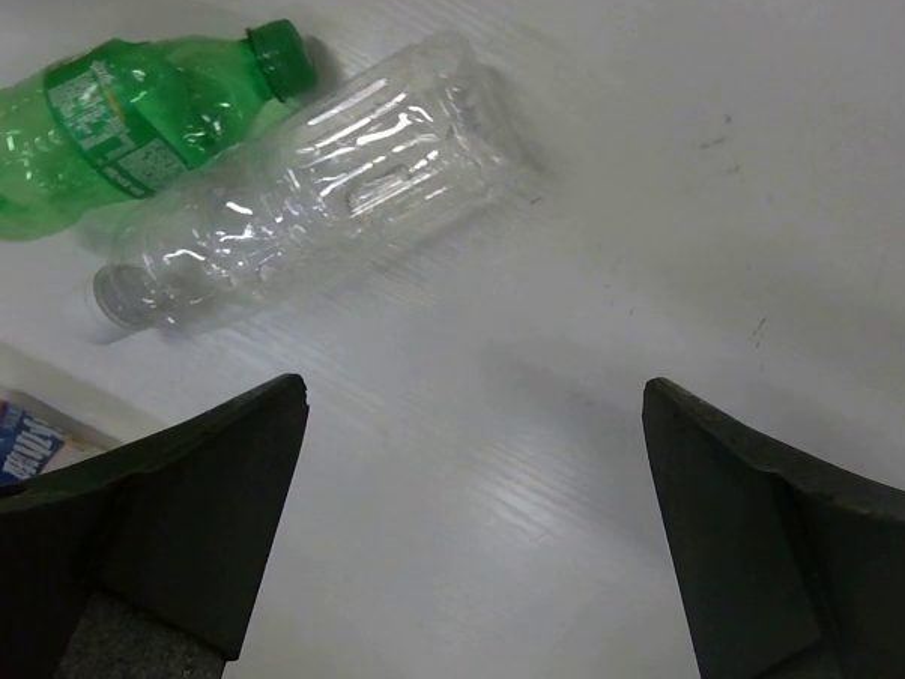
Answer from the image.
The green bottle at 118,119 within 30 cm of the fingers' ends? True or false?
True
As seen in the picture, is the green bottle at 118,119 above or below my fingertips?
Above
